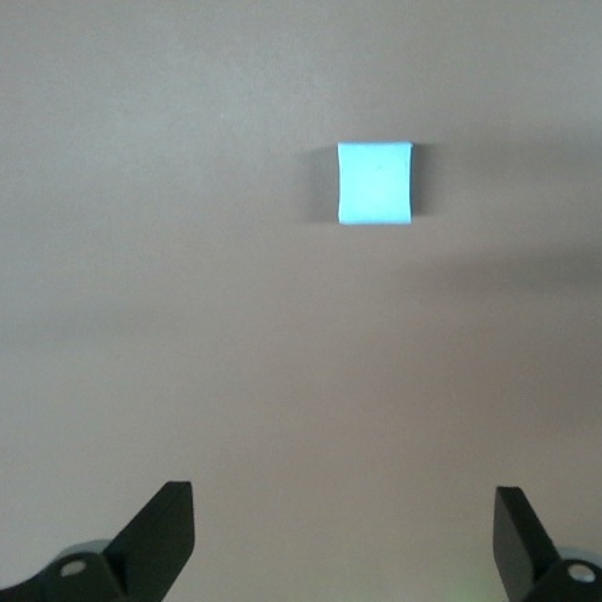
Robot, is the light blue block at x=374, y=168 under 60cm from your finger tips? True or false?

True.

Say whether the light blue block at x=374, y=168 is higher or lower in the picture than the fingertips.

Higher.

